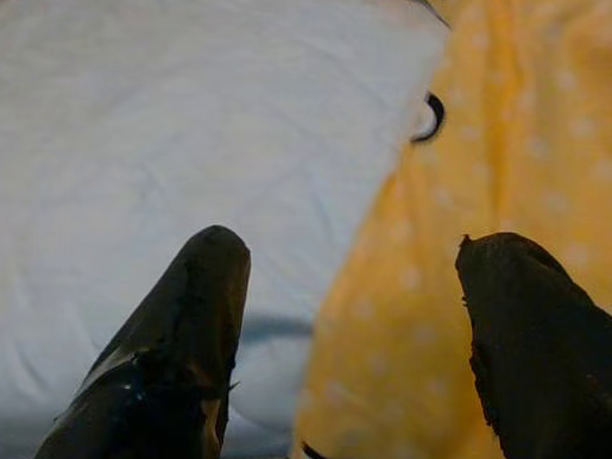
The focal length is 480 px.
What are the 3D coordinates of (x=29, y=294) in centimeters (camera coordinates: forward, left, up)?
(32.2, 18.1, -4.2)

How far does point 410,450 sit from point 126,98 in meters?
0.411

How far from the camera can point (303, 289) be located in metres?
0.251

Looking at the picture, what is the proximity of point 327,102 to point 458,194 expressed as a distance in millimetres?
163

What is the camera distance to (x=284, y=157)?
32.9 cm

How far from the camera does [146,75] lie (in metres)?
0.502

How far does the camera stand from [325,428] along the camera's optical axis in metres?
0.239

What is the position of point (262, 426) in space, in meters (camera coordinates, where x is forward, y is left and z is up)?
(0.258, 0.023, -0.104)

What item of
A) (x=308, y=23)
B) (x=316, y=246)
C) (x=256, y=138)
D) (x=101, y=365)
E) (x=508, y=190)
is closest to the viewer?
(x=101, y=365)

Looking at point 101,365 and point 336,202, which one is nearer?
point 101,365

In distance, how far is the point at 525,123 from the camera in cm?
22.4

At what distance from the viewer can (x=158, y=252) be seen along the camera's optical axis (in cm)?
30.4

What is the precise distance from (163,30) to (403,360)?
1.723ft

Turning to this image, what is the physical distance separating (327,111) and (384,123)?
0.051 m

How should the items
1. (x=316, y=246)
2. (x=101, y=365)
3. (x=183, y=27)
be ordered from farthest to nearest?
(x=183, y=27) > (x=316, y=246) > (x=101, y=365)

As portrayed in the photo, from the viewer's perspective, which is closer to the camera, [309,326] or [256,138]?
[309,326]

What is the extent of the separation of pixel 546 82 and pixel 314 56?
233 millimetres

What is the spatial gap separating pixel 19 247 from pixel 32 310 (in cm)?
6.8

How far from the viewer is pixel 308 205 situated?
289 mm

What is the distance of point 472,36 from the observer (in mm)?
272

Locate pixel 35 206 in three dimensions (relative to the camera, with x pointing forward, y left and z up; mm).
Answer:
(387, 215, 18)

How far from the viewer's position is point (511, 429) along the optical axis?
7.7 cm

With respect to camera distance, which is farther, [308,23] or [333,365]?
[308,23]
